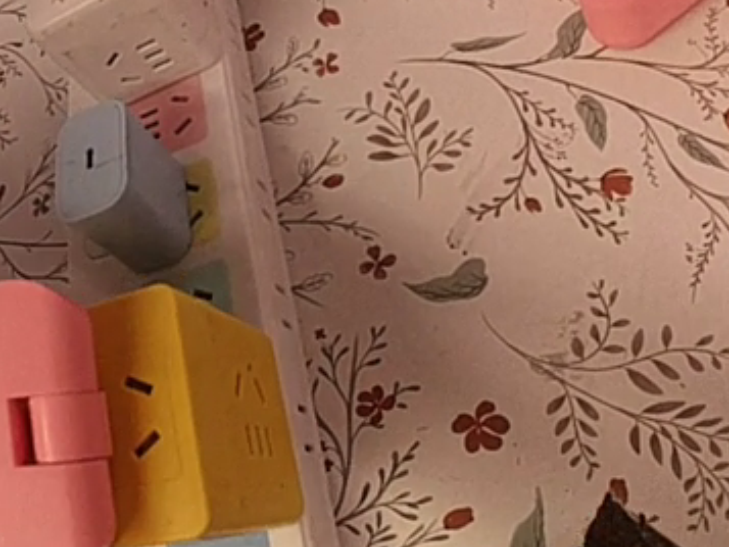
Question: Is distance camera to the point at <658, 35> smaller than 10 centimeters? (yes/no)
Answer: no

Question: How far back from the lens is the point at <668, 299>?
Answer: approximately 21.1 centimeters

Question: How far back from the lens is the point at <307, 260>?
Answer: approximately 25.3 centimeters

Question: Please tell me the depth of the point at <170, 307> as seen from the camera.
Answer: approximately 15.8 centimeters

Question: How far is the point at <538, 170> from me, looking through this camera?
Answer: approximately 23.9 centimeters

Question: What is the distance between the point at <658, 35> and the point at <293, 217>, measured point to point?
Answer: approximately 15.7 centimeters

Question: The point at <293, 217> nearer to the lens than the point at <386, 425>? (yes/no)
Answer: no

